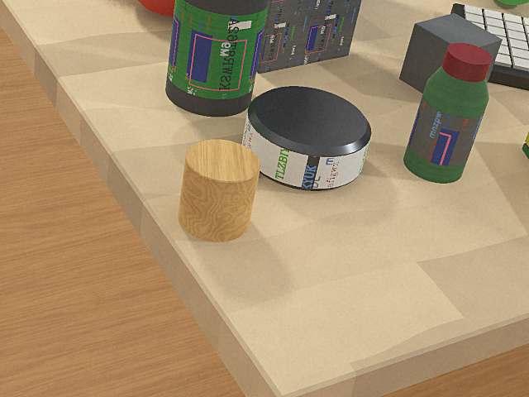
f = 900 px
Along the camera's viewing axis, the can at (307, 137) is 58.1 cm out.
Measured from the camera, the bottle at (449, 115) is 59.7 cm away.
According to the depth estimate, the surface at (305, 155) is 57.3 cm from the camera.
